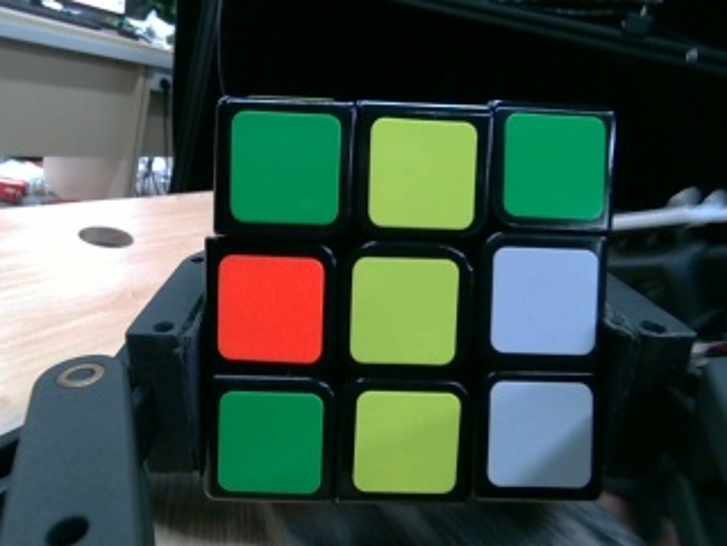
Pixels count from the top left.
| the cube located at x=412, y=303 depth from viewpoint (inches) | 2.9 |
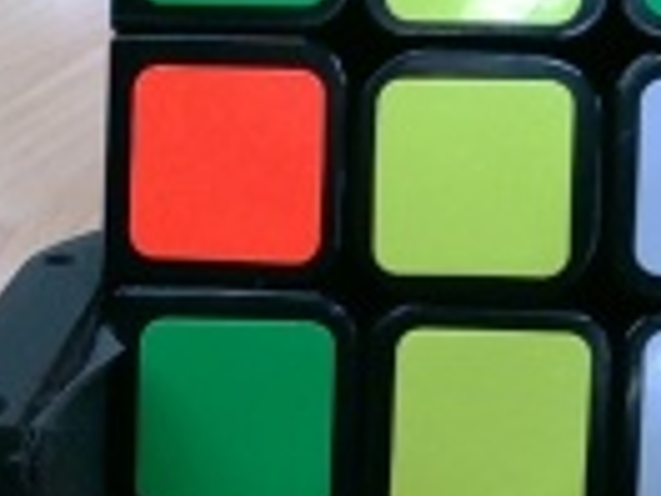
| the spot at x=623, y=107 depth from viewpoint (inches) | 3.3 |
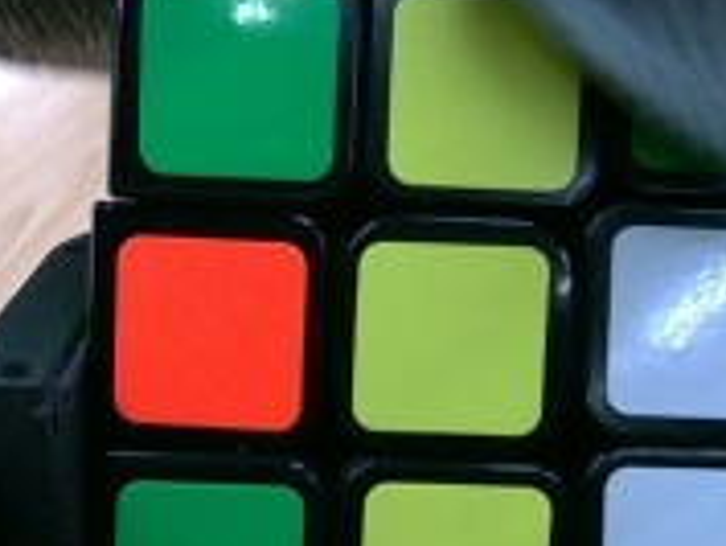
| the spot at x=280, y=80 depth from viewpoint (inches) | 2.8 |
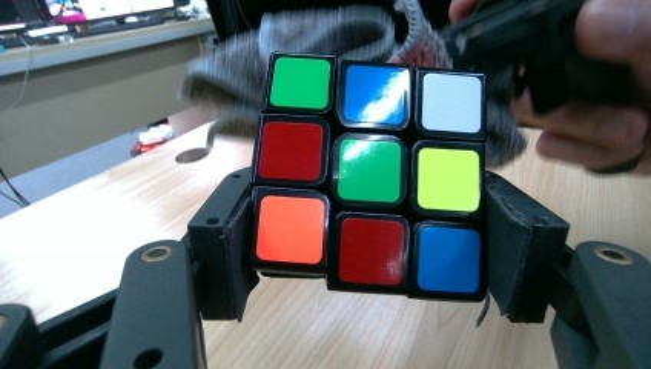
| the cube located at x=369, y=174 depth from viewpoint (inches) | 3.5 |
